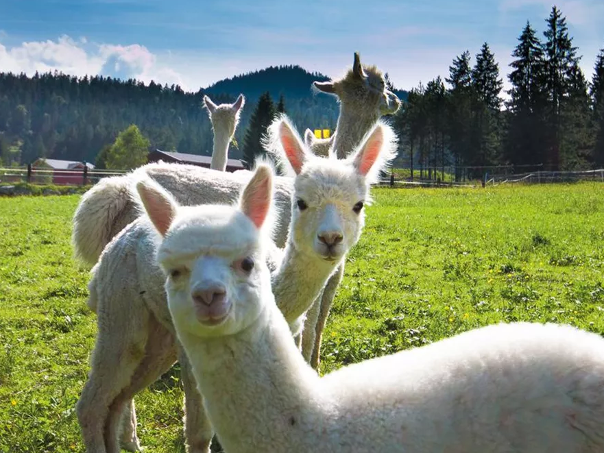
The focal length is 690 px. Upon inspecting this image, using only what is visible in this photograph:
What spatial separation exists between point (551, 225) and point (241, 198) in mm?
14662

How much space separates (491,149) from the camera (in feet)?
221

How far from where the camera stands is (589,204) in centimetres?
2073

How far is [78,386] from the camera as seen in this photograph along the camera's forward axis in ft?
21.4

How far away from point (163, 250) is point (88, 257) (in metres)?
3.41

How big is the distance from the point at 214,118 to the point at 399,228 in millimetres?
6823

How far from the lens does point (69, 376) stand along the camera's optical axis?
6.86m

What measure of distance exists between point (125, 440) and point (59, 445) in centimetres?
51

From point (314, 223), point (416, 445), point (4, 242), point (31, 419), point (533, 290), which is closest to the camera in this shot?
point (416, 445)

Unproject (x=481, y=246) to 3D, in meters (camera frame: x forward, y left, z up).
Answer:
(13.90, -3.64, -0.40)

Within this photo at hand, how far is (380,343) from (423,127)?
66.4 meters

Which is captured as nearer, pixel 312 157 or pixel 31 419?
pixel 312 157

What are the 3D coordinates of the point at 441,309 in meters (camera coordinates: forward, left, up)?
(8.91, -1.82, -1.08)

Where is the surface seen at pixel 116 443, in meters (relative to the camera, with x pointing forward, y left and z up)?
(4.54, 1.24, -1.45)

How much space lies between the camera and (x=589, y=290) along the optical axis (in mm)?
9691

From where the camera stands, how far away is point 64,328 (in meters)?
8.82

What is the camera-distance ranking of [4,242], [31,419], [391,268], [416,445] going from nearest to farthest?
[416,445], [31,419], [391,268], [4,242]

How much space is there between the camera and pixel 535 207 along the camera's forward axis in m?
21.4

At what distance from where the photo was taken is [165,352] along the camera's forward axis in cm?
474

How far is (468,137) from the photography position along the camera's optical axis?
225 ft

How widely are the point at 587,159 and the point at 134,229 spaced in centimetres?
6500

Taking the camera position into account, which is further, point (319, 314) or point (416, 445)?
point (319, 314)
